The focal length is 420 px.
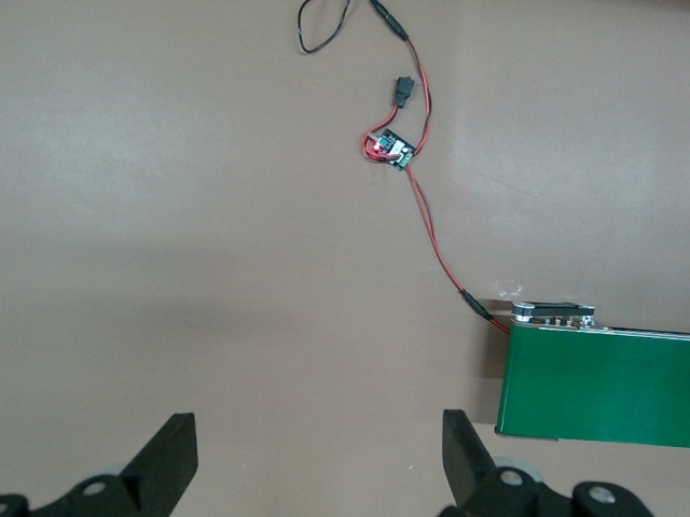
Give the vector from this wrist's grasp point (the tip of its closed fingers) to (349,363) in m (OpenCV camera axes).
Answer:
(0.012, 0.083, 0.441)

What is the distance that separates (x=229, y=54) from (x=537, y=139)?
425 mm

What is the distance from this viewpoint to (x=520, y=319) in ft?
1.75

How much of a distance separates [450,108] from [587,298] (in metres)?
0.33

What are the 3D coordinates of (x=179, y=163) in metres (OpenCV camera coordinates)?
(-0.227, -0.135, 0.560)

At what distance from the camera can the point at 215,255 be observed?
1.901ft

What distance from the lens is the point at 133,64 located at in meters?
0.54

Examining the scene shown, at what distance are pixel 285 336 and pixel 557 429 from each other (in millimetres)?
389

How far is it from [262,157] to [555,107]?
0.40 metres

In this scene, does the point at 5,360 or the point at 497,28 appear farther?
the point at 5,360

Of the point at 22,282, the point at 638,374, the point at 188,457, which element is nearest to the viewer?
the point at 188,457

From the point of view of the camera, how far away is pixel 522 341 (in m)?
0.54

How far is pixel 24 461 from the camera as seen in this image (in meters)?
0.61

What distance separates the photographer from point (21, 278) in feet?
1.89

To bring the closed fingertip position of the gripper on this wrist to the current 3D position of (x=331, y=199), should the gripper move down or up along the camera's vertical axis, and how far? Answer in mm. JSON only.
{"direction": "up", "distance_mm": 149}

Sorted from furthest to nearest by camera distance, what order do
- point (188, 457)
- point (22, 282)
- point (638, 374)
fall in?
point (22, 282)
point (638, 374)
point (188, 457)

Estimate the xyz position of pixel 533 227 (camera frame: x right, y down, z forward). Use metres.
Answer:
(0.258, -0.049, 0.581)

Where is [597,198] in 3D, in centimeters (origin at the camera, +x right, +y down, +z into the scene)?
(34.7, -9.0, 57.6)

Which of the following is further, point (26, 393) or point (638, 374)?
point (26, 393)

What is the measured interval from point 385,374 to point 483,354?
146 mm

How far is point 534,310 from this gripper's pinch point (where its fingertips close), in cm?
44.4

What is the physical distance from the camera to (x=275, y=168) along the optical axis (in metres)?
0.56

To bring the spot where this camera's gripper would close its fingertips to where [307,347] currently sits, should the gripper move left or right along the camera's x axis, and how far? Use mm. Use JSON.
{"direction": "left", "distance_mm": 48}

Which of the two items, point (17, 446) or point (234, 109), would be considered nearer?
point (234, 109)

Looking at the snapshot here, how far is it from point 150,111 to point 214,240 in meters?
0.19

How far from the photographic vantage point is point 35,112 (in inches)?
21.51

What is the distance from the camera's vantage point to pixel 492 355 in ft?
1.99
